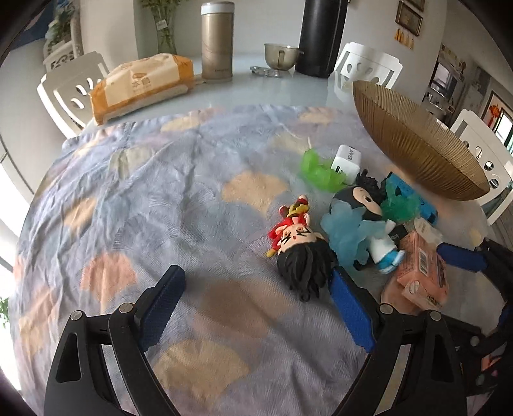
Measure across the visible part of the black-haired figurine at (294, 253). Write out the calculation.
True span ≈ 3.2 cm
Opposite edges: (277, 262), (324, 238)
Apparent span = sqrt((324 - 277)^2 + (262 - 238)^2) = 53 px
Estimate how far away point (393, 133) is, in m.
0.158
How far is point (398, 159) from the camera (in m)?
0.179
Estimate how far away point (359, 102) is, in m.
0.193
